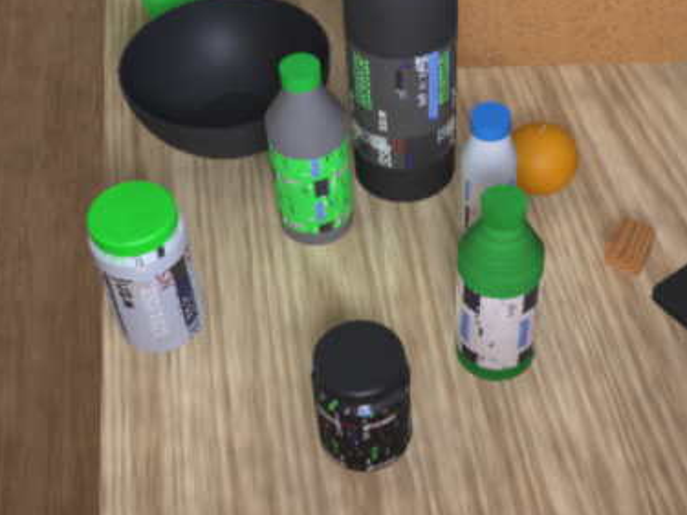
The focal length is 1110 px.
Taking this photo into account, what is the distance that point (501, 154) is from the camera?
0.82 m

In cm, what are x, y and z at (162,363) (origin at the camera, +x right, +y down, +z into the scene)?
(-13.8, 8.1, 84.6)

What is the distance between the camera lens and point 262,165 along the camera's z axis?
38.58 inches

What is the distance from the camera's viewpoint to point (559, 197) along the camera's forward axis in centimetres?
93.3

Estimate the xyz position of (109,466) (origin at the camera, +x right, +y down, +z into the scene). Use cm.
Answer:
(-16.6, 14.8, 79.0)

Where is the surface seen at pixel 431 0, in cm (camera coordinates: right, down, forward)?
(6.3, -18.4, 79.0)

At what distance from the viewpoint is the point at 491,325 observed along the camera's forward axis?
0.77 metres

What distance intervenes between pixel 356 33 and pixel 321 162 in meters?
0.10

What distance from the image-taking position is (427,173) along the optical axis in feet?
3.01

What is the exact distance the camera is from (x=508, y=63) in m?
1.04

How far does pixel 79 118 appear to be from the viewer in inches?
89.95

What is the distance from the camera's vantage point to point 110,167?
99.1 cm

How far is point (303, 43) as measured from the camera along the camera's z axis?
101.5 cm
